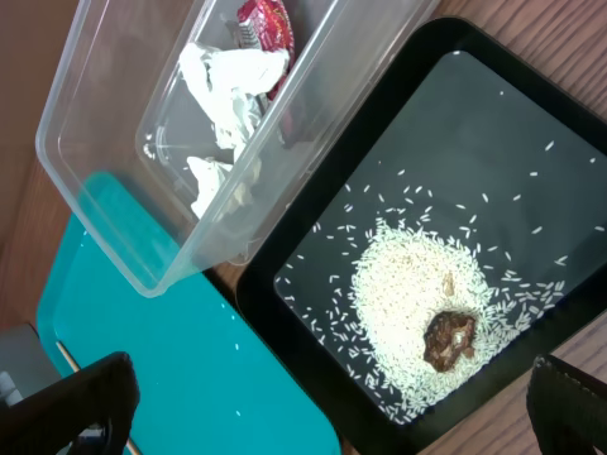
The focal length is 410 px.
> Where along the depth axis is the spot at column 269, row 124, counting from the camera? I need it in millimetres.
Somewhere near 233 millimetres.
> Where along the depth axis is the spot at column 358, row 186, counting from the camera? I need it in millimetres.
Somewhere near 319 millimetres.
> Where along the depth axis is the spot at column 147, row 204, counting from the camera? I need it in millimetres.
Somewhere near 444 millimetres.
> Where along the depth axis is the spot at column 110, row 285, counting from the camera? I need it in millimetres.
Somewhere near 512 millimetres.
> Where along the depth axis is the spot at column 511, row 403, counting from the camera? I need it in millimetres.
Somewhere near 278 millimetres.
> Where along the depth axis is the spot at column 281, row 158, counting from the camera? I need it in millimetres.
Somewhere near 295 millimetres.
